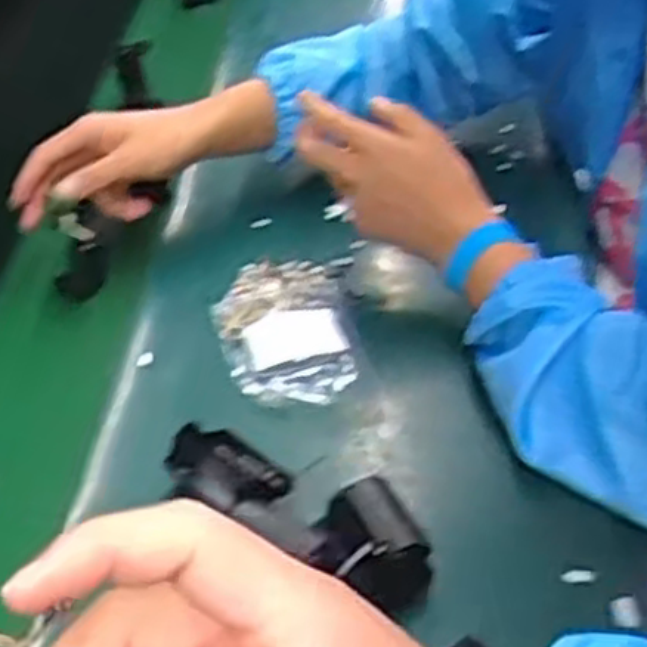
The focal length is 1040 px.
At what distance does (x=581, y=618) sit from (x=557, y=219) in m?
0.447

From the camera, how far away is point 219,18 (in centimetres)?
135.3

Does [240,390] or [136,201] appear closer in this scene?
[240,390]

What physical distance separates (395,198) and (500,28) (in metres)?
0.195

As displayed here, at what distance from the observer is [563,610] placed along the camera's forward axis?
59.6 cm

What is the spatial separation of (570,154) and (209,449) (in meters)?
0.456

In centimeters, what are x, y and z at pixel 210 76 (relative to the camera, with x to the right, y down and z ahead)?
(-15.5, -34.0, 143.0)

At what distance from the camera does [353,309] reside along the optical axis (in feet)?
2.652

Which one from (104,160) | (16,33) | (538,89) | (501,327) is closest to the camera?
(501,327)

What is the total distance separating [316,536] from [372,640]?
328mm

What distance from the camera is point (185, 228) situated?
3.030 feet

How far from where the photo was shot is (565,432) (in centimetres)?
65.2

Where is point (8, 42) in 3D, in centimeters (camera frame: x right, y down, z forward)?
(-45.7, -40.8, 150.1)

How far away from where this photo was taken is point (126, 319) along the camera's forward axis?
0.852 metres

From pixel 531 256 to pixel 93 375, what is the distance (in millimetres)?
379

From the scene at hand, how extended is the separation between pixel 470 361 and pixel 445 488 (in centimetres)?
11.0

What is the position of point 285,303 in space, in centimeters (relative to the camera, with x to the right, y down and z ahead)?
(-2.9, -1.5, 80.5)

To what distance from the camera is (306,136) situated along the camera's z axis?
2.603 ft

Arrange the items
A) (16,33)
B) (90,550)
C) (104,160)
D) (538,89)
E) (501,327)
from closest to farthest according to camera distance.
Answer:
(90,550) → (501,327) → (104,160) → (538,89) → (16,33)

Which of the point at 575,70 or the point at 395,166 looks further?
the point at 575,70

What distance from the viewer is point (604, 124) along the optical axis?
0.856m

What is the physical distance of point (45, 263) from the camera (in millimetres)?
861

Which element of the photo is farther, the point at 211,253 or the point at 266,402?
the point at 211,253
